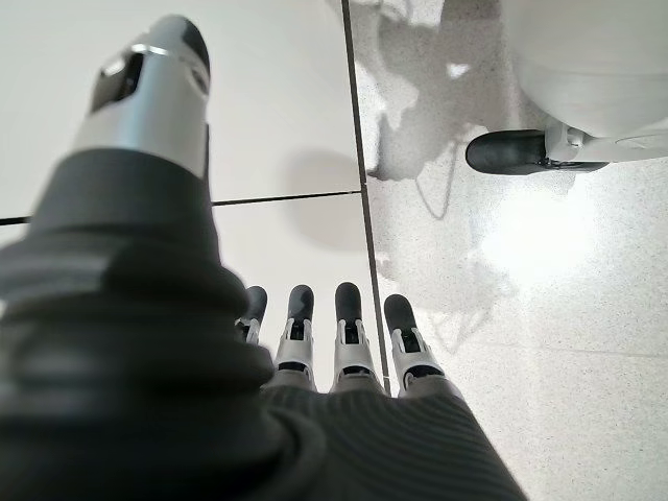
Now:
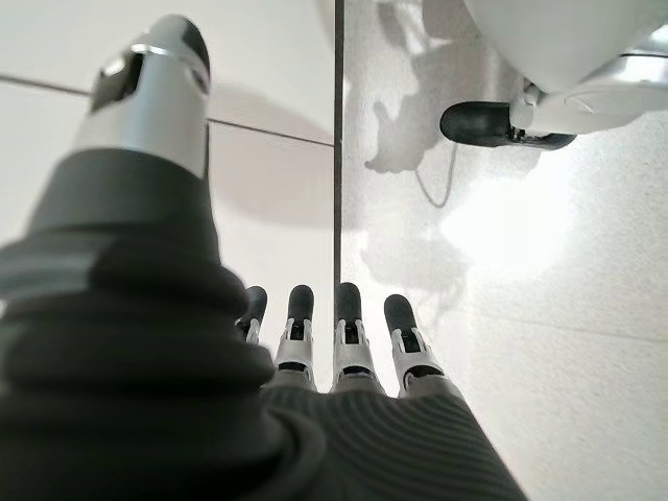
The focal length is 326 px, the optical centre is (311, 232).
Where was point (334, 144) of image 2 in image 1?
[361, 190]
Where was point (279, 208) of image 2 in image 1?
[318, 264]
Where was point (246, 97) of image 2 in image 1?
[280, 166]
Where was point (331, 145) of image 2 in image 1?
[358, 191]
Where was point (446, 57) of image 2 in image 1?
[463, 92]
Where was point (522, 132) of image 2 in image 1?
[558, 161]
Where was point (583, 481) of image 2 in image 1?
out of view
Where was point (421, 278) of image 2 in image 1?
[466, 312]
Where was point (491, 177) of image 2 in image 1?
[527, 204]
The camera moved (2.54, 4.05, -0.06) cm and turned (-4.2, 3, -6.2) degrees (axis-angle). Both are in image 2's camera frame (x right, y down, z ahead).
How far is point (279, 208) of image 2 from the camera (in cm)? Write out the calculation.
Match in image 1: (318, 264)
Lens distortion: small
Without the rotation = (318, 264) rotated by (4.2, -3, 6.2) degrees = (299, 240)
Shift in y = 240 − 208 = 32 px
Pixels from centre = 240 − 232 = 8 px
Depth = (focal length × move down − pixels from centre × move ahead) ÷ shift = (326 × 4.05 − 8 × (-0.06)) ÷ 32 = (1320.3 − (-0.48)) ÷ 32 = 1320.78 ÷ 32 = 41.3 cm
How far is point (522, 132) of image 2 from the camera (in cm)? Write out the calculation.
Match in image 1: (558, 161)
Lens distortion: too large to triangulate
Depth by eye ≈ 47.2 cm
